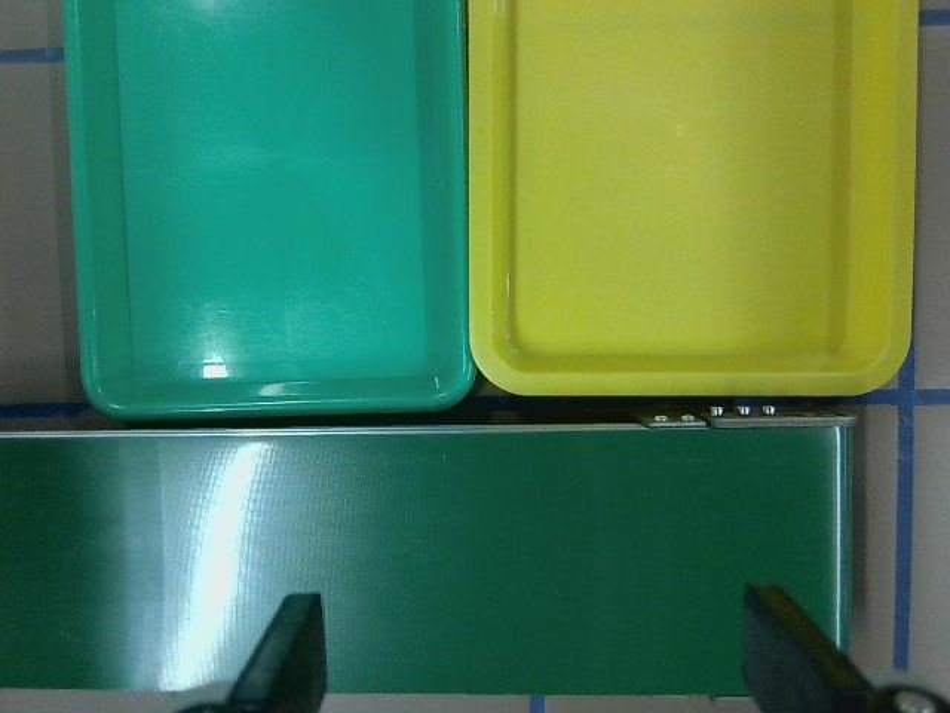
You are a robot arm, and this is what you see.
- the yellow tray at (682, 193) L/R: right
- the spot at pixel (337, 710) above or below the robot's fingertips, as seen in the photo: below
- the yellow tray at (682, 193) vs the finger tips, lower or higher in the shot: higher
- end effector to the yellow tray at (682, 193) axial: 30 centimeters
